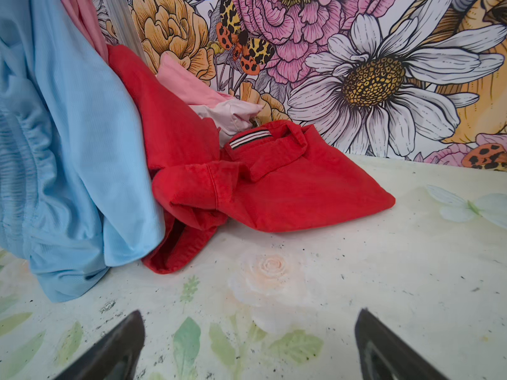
### To set a cup down as far from the cloth at (89,29) as possible, which side of the image should it go on, right or left?
right

### Would cropping away the right half of this picture keep the part of the cloth at (89,29) in view?
yes

### After a left-right mirror of this image, would the white paper butterfly at (492,206) sit in the left or right half?
left

